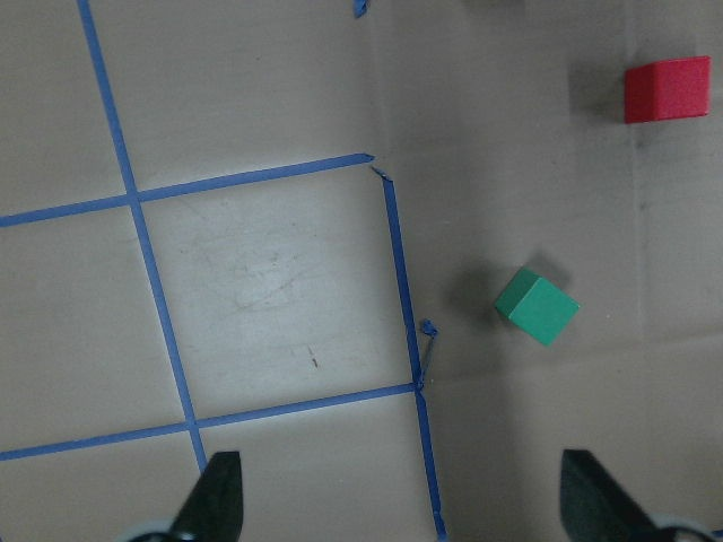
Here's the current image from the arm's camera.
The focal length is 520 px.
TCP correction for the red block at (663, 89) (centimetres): right: 24.1 and up: 18.1
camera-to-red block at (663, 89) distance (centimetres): 44.6
